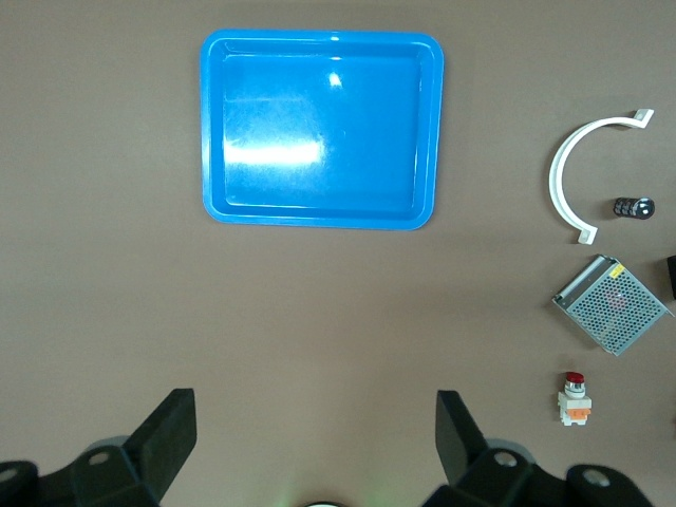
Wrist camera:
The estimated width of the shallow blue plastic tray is 13.0 inches.
